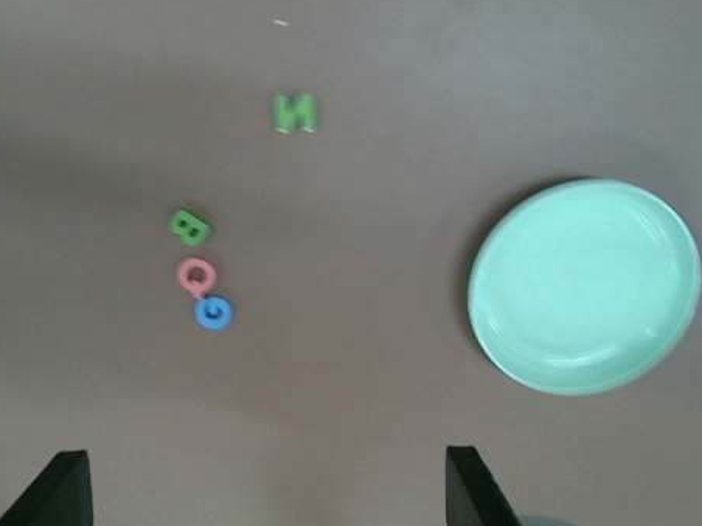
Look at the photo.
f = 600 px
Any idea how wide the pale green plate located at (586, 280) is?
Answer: 197 millimetres
